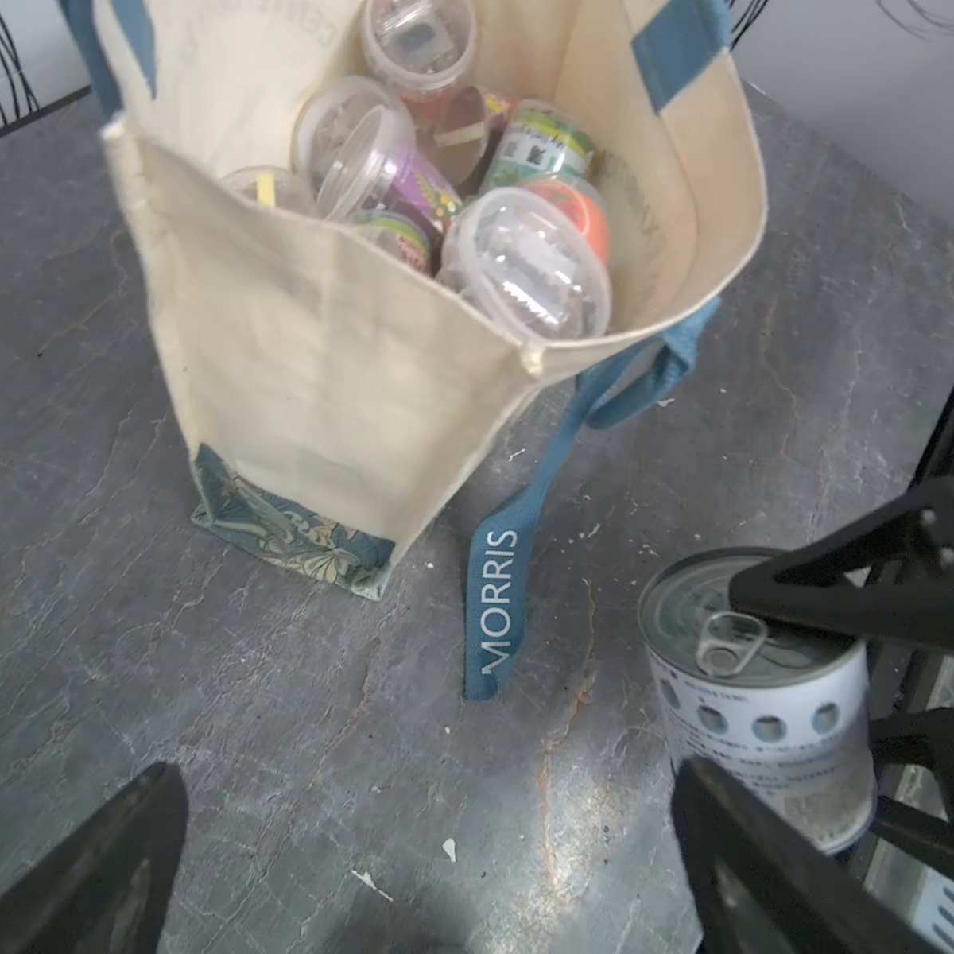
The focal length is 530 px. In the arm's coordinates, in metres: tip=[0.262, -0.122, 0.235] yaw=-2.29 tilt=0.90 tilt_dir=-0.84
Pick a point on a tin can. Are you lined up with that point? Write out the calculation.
Tin can: at (743, 727)
Going straight down, the gripper lands at: (368, 751)
Offset right in the picture: about 0.118 m
Offset up in the picture: about 0.010 m
Picture right, in the arm's axes = (cos(yaw), sin(yaw)) = (cos(-2.29), sin(-2.29)) = (-0.659, -0.752)
Picture up, in the arm's axes = (-sin(yaw), cos(yaw)) = (0.752, -0.659)
Move = offset right * picture right + offset up * picture up = 0.118 * (-0.659, -0.752) + 0.010 * (0.752, -0.659) = (-0.070, -0.095) m
Target = tip + move = (0.262, -0.122) + (-0.070, -0.095) = (0.192, -0.217) m
Distance to move = sqrt((-0.070)^2 + (-0.095)^2) = 0.118 m
Lined up (within 0.02 m)? 0.118 >= 0.02, so no
